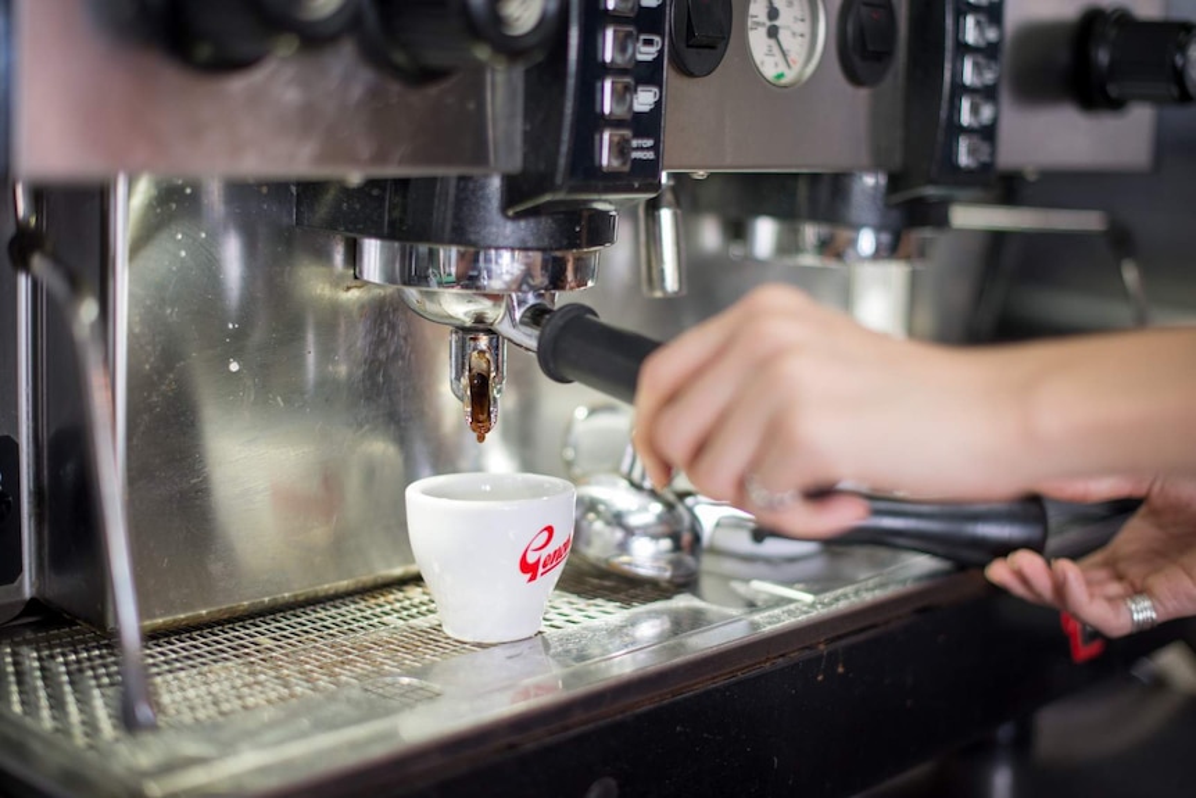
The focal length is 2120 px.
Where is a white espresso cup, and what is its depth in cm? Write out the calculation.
Position in the image: (490, 548)
Opposite edges: (490, 473), (490, 641)
Size in the image = 641 - 473 = 168 px
Real size: about 6.7 cm
Distance = focal length * real size / size in the image = 2120 * 6.7 / 168 = 84.5 cm
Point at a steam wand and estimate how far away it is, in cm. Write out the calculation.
Position in the image: (100, 450)
Opposite edges: (21, 188), (150, 725)
Size in the image = sqrt((150 - 21)^2 + (725 - 188)^2) = 552 px
Real size: about 18.2 cm
Distance = focal length * real size / size in the image = 2120 * 18.2 / 552 = 69.9 cm
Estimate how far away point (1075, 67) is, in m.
1.06
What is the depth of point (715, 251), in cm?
109.0
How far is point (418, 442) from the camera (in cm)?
94.1
